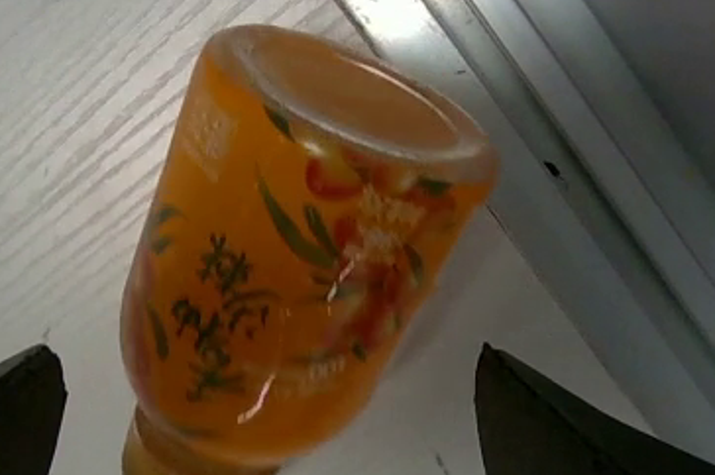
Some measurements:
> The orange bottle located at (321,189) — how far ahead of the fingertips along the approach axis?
Looks like 0.012 meters.
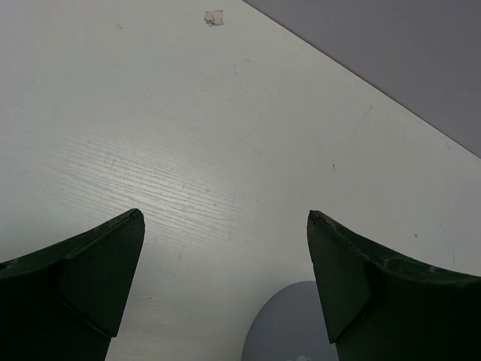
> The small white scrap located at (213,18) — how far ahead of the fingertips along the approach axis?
Looks like 0.328 meters.
